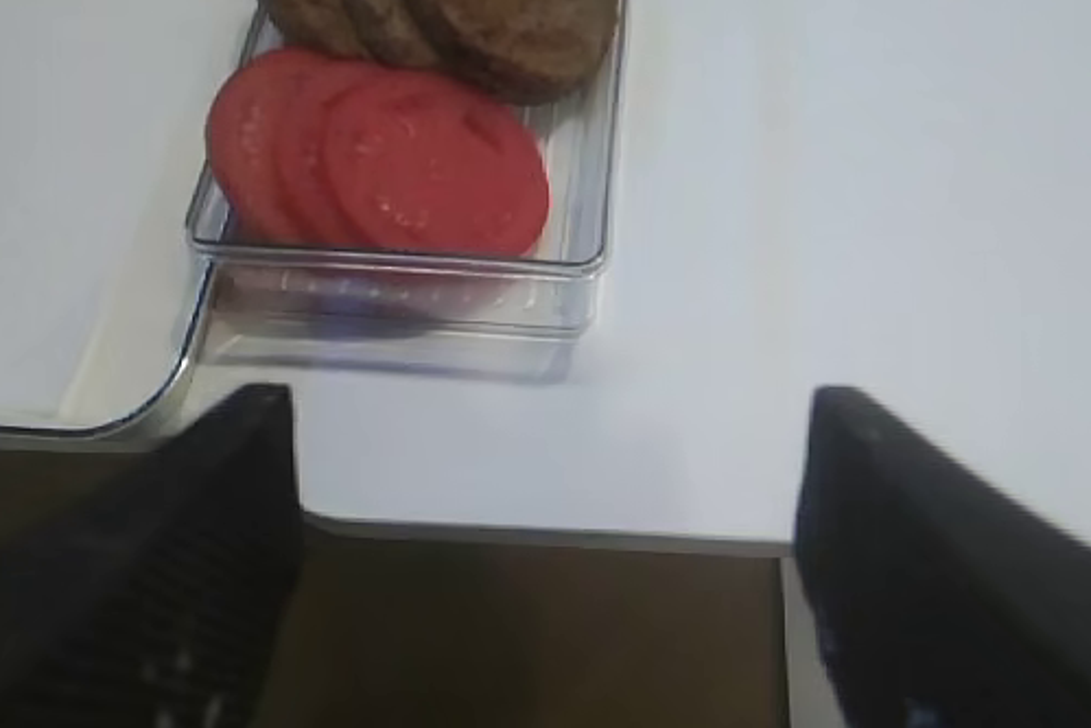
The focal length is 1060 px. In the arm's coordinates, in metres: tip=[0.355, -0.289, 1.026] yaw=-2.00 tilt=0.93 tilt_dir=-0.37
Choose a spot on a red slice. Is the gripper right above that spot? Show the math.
Red slice: at (433, 169)
Spot straight below the gripper: (602, 725)
Error right in the image ≈ -0.054 m
Error up in the image ≈ 0.172 m
Image right, in the arm's axes = (cos(yaw), sin(yaw)) = (cos(-2.00), sin(-2.00)) = (-0.416, -0.909)
Image up, in the arm's axes = (-sin(yaw), cos(yaw)) = (0.909, -0.416)
Move = error right × image right + error up × image up = -0.054 × (-0.416, -0.909) + 0.172 × (0.909, -0.416) = (0.179, -0.022) m
Target = tip + move = (0.355, -0.289) + (0.179, -0.022) = (0.534, -0.311) m
Length of the move = √(0.179² + (-0.022)²) = 0.180 m
Lined up (within 0.02 m)? 0.180 ≥ 0.02, so no
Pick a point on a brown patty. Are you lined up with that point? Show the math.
Brown patty: at (377, 5)
Spot straight below the gripper: (602, 725)
Error right in the image ≈ -0.073 m
Error up in the image ≈ 0.229 m
Image right, in the arm's axes = (cos(yaw), sin(yaw)) = (cos(-2.00), sin(-2.00)) = (-0.416, -0.909)
Image up, in the arm's axes = (-sin(yaw), cos(yaw)) = (0.909, -0.416)
Move = error right × image right + error up × image up = -0.073 × (-0.416, -0.909) + 0.229 × (0.909, -0.416) = (0.239, -0.029) m
Target = tip + move = (0.355, -0.289) + (0.239, -0.029) = (0.594, -0.318) m
Length of the move = √(0.239² + (-0.029)²) = 0.241 m
Lined up (within 0.02 m)? 0.241 ≥ 0.02, so no
